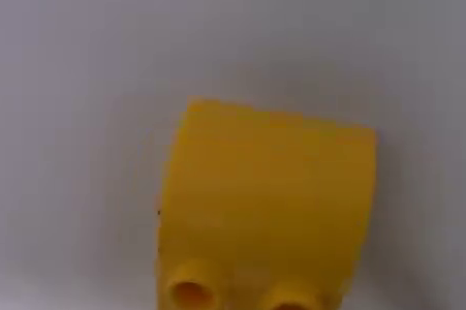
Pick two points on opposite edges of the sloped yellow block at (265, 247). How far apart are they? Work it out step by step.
Real span: about 3.0 cm
Opposite edges: (158, 226), (355, 266)
Span in pixels = sqrt((355 - 158)^2 + (266 - 226)^2) = 201 px
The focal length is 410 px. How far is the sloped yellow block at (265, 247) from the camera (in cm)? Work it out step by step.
Depth = focal length * real span / span in pixels = 410 * 3.0 / 201 = 6.1 cm
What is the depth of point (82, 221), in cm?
9.0
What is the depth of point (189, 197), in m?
0.061
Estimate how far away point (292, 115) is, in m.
0.069
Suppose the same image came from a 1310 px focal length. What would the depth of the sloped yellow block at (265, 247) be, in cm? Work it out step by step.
Depth = focal length * real span / span in pixels = 1310 * 3.0 / 201 = 19.6 cm
